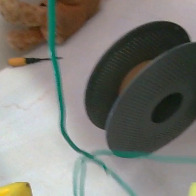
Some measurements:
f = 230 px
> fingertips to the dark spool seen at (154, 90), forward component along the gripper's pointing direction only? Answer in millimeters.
I'd say 185 millimeters.
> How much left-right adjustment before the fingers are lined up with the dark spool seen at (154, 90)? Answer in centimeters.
Close to 5.3 centimeters to the right.
